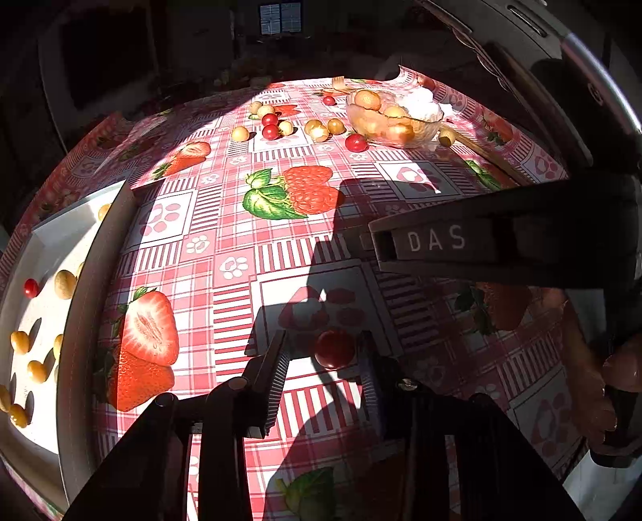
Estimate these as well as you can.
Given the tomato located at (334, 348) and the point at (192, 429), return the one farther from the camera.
The tomato located at (334, 348).
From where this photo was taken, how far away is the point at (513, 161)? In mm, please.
About 271 mm.
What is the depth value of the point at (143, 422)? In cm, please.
It's 4.9 cm away.
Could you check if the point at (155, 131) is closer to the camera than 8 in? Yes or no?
no
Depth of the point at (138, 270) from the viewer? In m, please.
It's 0.156 m away.
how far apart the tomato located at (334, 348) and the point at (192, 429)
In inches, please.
Just about 2.9 in.
